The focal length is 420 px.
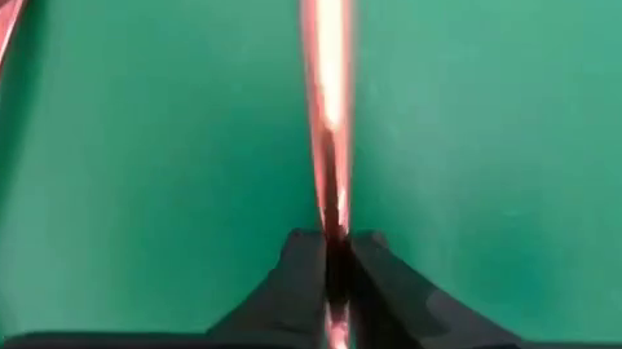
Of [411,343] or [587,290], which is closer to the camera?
[411,343]

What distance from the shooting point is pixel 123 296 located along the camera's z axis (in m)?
0.09

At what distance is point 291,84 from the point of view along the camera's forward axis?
0.09m

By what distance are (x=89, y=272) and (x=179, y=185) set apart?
0.093ft

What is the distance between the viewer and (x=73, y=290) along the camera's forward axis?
0.298 feet

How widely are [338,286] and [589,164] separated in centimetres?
5.9

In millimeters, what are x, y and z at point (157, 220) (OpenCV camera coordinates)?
(-34, 10, 90)

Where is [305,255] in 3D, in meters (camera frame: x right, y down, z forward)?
(-0.001, 0.017, 0.086)

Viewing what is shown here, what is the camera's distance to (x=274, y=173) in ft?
0.29

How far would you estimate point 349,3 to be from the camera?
0.08 metres

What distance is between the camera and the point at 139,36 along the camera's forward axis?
85 millimetres

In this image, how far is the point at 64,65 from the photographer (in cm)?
8.6

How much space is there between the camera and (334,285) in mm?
93

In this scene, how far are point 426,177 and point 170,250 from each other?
0.06 metres

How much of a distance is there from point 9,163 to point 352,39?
0.258 ft

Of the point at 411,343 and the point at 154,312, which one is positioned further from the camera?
the point at 154,312

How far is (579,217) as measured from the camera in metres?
0.09

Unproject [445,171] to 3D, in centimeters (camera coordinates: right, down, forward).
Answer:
(2.8, -0.1, 8.9)

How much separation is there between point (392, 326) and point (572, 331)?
0.166ft

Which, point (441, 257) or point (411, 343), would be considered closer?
point (411, 343)
